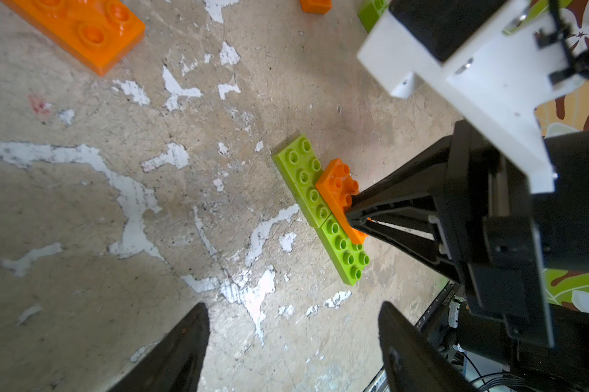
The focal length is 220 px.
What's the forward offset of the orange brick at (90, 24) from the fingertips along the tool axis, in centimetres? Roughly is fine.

5

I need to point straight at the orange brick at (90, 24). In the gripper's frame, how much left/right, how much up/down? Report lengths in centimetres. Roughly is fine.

left 9, then up 10

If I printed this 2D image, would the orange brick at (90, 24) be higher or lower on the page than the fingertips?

higher

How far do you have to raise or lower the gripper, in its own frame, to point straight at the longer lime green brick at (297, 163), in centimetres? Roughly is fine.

up 3

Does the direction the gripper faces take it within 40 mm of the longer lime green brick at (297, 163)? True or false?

true

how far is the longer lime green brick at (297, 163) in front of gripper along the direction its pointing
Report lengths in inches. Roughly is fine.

4

